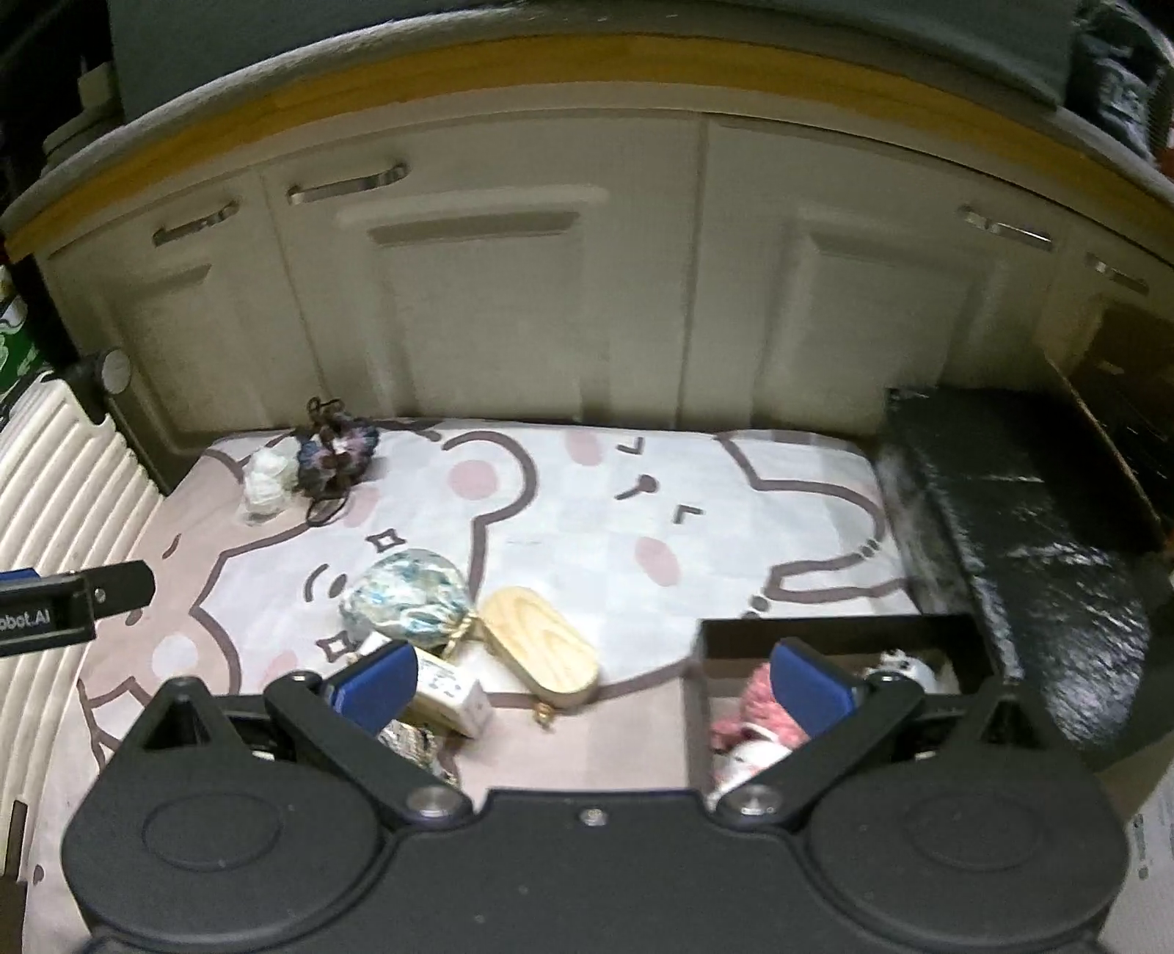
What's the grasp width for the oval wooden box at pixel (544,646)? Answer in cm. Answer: 4.9 centimeters
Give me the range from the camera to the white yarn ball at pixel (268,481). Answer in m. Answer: 0.434 meters
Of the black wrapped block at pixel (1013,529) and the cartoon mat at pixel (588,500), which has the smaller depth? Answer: the black wrapped block
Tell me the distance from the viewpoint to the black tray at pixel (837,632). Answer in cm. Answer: 31.3 centimeters
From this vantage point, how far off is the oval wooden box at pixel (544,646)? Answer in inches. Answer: 13.4 inches
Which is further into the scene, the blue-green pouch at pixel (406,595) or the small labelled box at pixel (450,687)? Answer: the blue-green pouch
